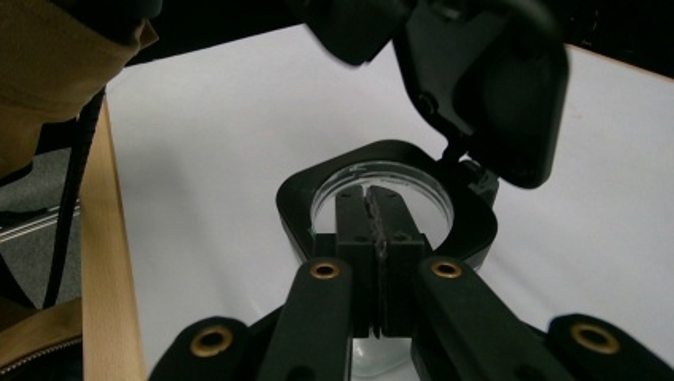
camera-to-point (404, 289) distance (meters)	0.076
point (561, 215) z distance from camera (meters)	0.234
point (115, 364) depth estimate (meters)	0.189
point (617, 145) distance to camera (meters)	0.282
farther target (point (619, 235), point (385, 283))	point (619, 235)
